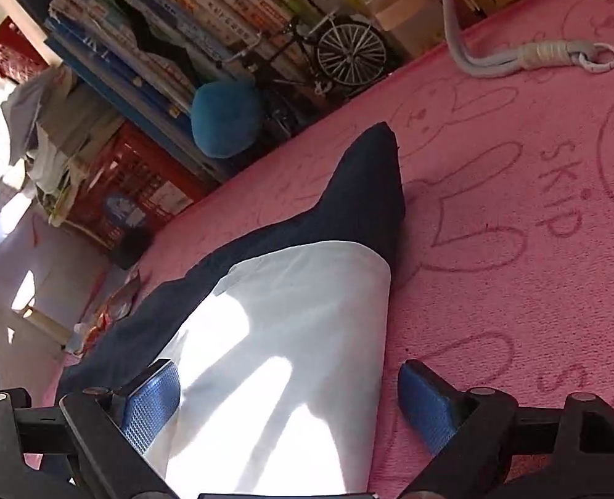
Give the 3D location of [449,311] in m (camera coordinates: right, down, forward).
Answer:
(0.055, 0.024, 0.171)

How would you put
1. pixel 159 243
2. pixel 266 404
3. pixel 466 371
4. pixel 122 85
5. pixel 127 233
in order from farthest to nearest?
pixel 127 233 > pixel 159 243 > pixel 122 85 > pixel 466 371 > pixel 266 404

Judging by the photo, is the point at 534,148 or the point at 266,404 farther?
the point at 534,148

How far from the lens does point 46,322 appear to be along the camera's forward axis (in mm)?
703

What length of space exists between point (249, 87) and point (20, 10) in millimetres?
290

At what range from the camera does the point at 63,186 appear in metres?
0.575

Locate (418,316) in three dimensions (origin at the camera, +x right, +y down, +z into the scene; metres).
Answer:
(0.045, 0.027, 0.182)

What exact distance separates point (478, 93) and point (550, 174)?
3.75 inches

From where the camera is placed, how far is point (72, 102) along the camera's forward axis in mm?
483

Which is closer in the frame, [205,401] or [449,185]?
[205,401]

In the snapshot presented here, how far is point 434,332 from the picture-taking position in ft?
0.560

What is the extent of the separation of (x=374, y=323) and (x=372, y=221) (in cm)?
5.6

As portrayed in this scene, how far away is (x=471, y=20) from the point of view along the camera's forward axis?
29.0 cm

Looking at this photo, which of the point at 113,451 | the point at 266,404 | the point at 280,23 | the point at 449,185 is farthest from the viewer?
the point at 280,23

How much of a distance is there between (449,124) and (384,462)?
18.8 centimetres

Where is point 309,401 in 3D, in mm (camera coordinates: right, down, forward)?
(1, 43, 126)

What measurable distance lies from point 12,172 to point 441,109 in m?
0.787

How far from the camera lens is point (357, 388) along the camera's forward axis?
0.133m

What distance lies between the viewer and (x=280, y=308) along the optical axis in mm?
151

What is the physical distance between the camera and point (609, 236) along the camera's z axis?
0.436ft

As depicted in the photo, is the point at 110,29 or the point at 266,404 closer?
the point at 266,404

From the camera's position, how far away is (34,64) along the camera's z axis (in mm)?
488

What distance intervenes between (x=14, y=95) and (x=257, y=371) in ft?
1.689
